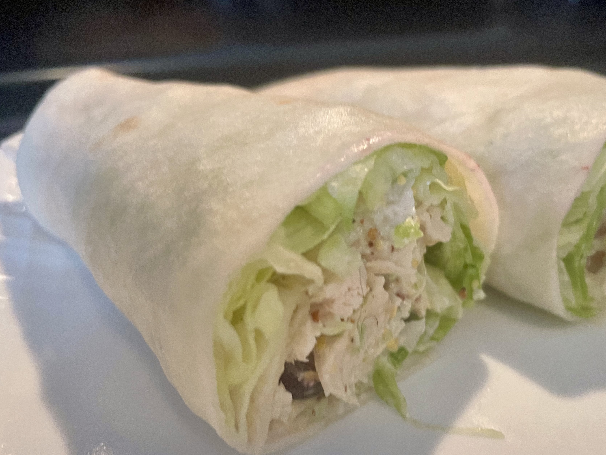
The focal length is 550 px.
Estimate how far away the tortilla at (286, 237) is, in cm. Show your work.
Endpoints: (26, 204), (497, 204)
True span ≈ 12.5 cm
Apparent span = 497 - 26 = 471 px
Depth = focal length × true span / apparent span = 550 × 12.5 / 471 = 14.6 cm
